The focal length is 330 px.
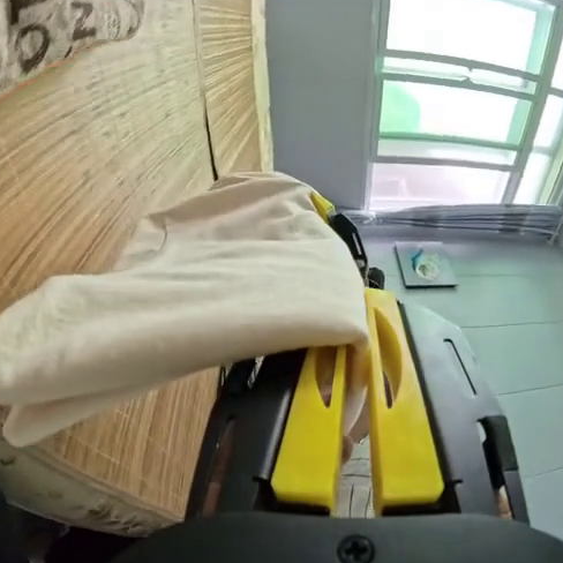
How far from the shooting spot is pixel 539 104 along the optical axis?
2040 mm

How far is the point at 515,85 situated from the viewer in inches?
79.39

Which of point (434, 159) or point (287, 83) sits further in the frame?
point (434, 159)

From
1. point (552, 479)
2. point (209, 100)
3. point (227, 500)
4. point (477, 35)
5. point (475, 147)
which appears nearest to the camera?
point (227, 500)

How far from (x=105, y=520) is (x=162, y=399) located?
0.846 feet

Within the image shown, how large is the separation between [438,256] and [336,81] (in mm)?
1838

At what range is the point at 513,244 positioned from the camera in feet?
9.686

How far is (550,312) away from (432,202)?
159.2 centimetres

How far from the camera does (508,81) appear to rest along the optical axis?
2.002m

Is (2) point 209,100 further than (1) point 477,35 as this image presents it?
No

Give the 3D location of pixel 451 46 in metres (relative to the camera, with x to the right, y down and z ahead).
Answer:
(1.206, -1.866, 1.918)

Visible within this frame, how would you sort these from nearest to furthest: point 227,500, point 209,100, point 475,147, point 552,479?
point 227,500 → point 209,100 → point 552,479 → point 475,147

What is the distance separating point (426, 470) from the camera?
5.8 cm

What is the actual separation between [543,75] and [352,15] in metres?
1.731

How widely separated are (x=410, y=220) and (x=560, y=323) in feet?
5.781

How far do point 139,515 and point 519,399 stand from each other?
7.961 feet

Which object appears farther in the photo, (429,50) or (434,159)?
(434,159)

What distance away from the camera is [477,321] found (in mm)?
2350

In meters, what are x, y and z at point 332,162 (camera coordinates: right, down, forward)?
(0.412, -1.027, 2.676)

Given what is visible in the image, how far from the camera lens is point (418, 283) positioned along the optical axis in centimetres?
267.2

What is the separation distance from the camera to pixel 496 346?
7.076ft

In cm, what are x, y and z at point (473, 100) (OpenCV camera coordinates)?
(155.9, -159.5, 222.1)

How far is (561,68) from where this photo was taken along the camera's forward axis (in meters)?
1.810
